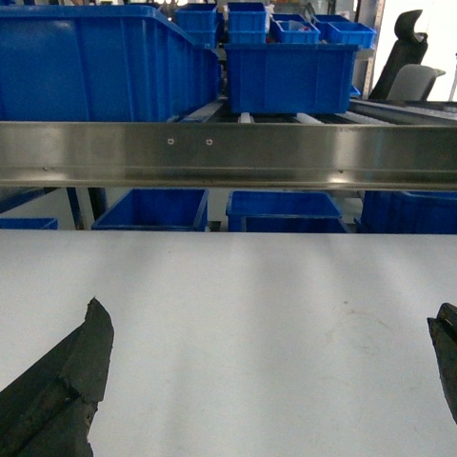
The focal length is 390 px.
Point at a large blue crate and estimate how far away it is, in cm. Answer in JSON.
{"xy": [272, 78], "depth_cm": 97.4}
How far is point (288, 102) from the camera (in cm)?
100.2
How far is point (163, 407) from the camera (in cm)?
36.2
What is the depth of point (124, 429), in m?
0.341
